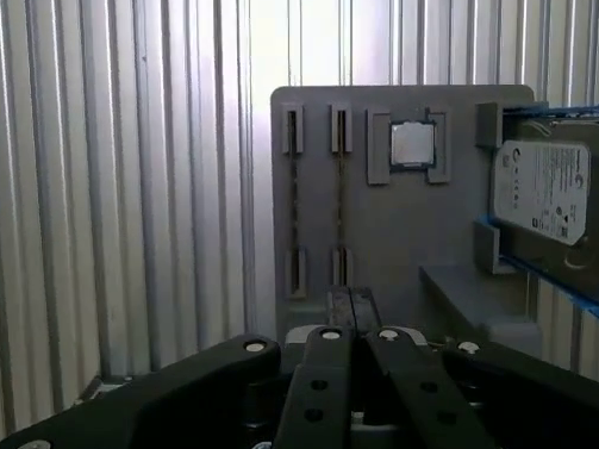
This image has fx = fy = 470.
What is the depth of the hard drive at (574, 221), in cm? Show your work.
Physical size: about 10.0 cm
Endpoints: (572, 291), (579, 116)
Apparent size = sqrt((579 - 572)^2 + (291 - 116)^2) = 175 px
Depth = focal length * physical size / apparent size = 470 * 10.0 / 175 = 26.9 cm
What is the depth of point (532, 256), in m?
0.308
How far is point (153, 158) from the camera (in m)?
0.365
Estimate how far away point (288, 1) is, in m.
0.358
